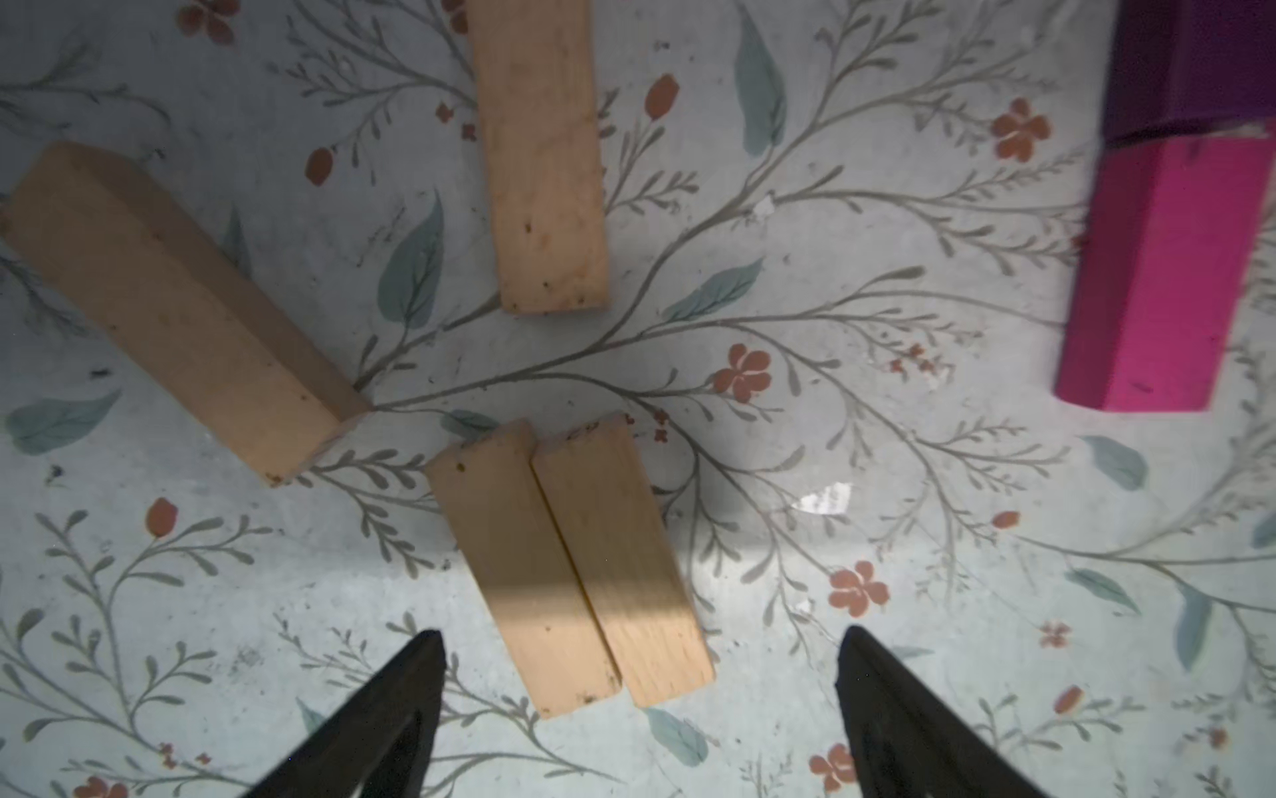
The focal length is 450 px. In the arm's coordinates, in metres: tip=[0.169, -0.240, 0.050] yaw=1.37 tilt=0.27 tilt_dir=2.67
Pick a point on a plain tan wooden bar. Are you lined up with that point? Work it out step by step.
Plain tan wooden bar: at (166, 294)
Where the gripper would land: (634, 606)
Error right in the image ≈ -0.100 m
Error up in the image ≈ 0.070 m
Image right, in the arm's axes = (cos(yaw), sin(yaw)) = (cos(1.37), sin(1.37)) = (0.199, 0.980)
Image up, in the arm's axes = (-sin(yaw), cos(yaw)) = (-0.980, 0.199)
Move = error right * image right + error up * image up = -0.100 * (0.199, 0.980) + 0.070 * (-0.980, 0.199) = (-0.089, -0.084) m
New position = tip + move = (0.169, -0.240) + (-0.089, -0.084) = (0.080, -0.324) m
Length of the move = sqrt((-0.089)^2 + (-0.084)^2) = 0.122 m
Lined up (within 0.02 m)? 0.122 >= 0.02, so no
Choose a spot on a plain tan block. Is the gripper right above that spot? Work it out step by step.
Plain tan block: at (480, 477)
Where the gripper would land: (634, 606)
Error right in the image ≈ -0.036 m
Error up in the image ≈ 0.029 m
Image right, in the arm's axes = (cos(yaw), sin(yaw)) = (cos(1.37), sin(1.37)) = (0.199, 0.980)
Image up, in the arm's axes = (-sin(yaw), cos(yaw)) = (-0.980, 0.199)
Move = error right * image right + error up * image up = -0.036 * (0.199, 0.980) + 0.029 * (-0.980, 0.199) = (-0.036, -0.030) m
New position = tip + move = (0.169, -0.240) + (-0.036, -0.030) = (0.133, -0.270) m
Length of the move = sqrt((-0.036)^2 + (-0.030)^2) = 0.047 m
Lined up (within 0.02 m)? 0.047 >= 0.02, so no
